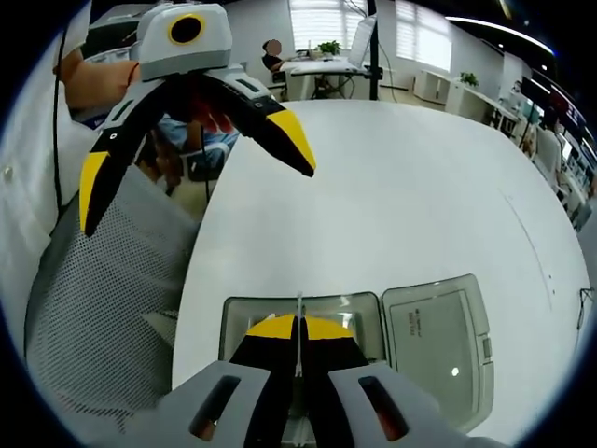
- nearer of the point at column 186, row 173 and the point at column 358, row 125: the point at column 358, row 125
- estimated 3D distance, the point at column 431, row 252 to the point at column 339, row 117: 40 cm
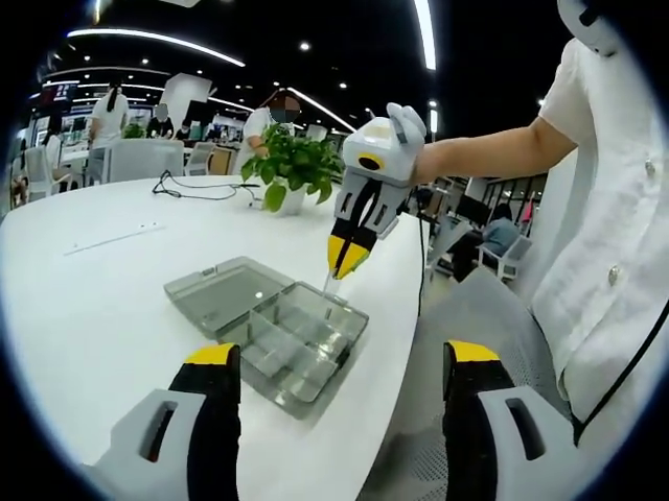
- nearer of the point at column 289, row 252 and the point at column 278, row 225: the point at column 289, row 252
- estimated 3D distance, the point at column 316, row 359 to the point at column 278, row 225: 50 cm
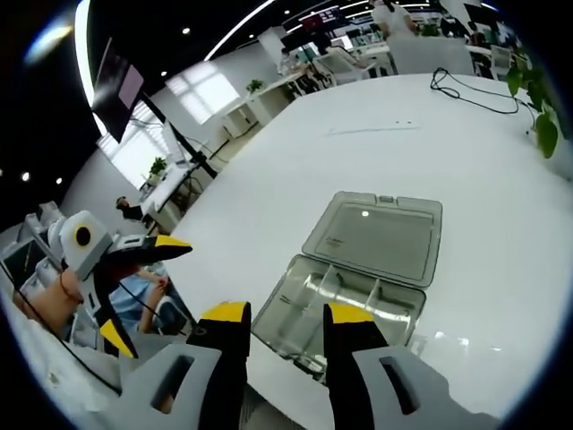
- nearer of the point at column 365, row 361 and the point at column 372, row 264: the point at column 365, row 361
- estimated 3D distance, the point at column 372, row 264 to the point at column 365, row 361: 16 cm
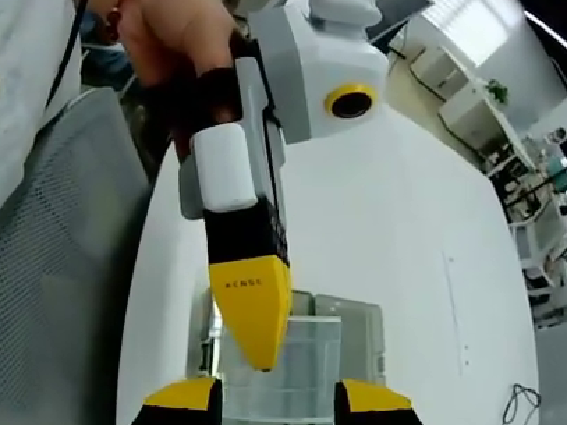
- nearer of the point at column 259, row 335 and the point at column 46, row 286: the point at column 259, row 335
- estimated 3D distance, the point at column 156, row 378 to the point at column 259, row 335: 21 cm
